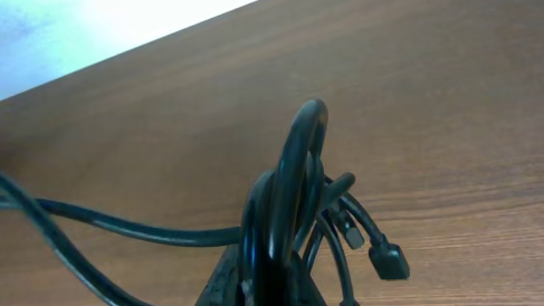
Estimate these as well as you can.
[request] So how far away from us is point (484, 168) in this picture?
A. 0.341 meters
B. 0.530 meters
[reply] A.
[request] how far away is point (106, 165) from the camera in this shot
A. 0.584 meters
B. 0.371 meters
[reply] A.
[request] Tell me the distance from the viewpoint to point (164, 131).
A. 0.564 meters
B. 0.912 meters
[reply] A.
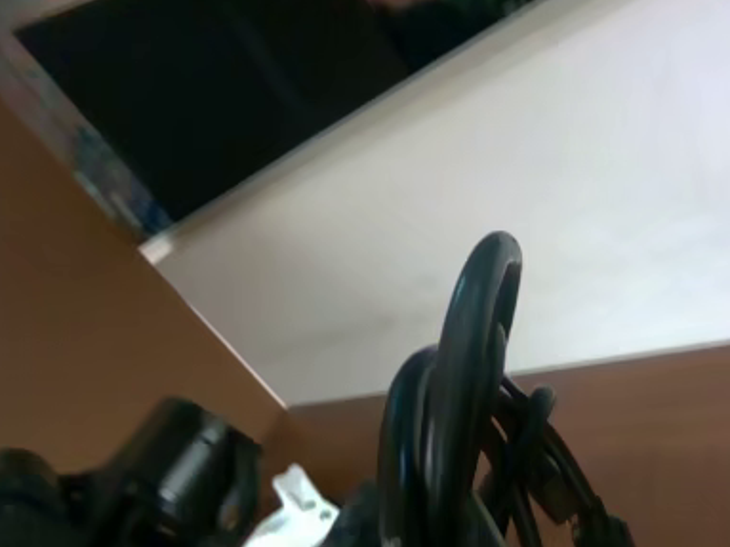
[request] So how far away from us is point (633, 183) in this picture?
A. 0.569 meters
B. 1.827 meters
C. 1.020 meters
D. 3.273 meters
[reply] A.
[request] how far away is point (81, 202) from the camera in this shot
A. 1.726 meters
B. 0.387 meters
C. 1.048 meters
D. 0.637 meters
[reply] C.
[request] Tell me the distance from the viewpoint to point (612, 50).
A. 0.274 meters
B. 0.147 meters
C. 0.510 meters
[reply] C.
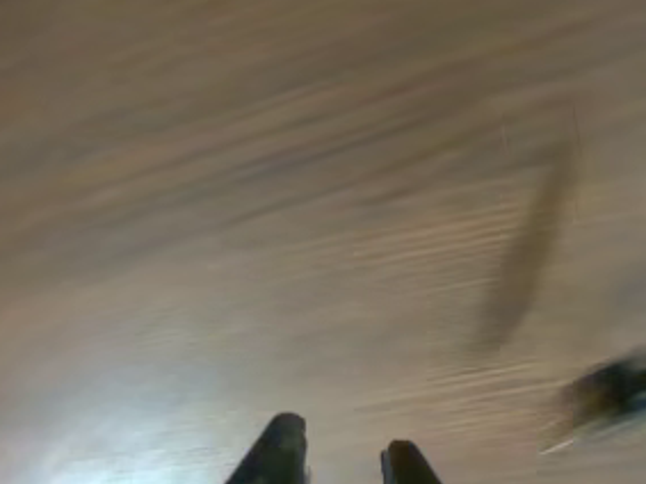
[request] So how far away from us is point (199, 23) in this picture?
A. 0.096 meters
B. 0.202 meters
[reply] B.
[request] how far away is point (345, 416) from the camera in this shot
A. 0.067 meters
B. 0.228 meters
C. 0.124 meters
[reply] B.
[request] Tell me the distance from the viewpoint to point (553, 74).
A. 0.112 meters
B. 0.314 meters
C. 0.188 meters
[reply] C.
